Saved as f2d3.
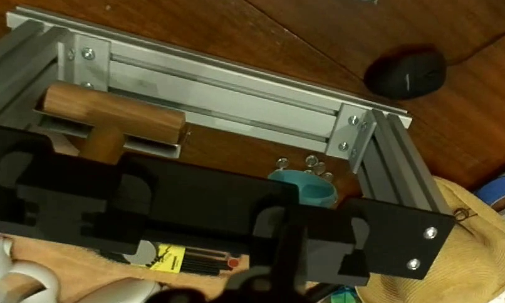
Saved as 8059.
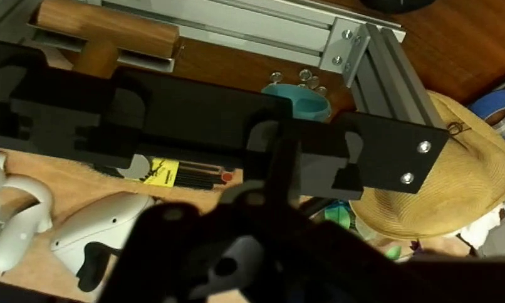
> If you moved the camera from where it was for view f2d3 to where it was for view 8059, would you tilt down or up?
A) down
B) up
A)
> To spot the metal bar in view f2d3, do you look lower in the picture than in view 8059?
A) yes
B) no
A)
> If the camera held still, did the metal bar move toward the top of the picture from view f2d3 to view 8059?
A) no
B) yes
B)
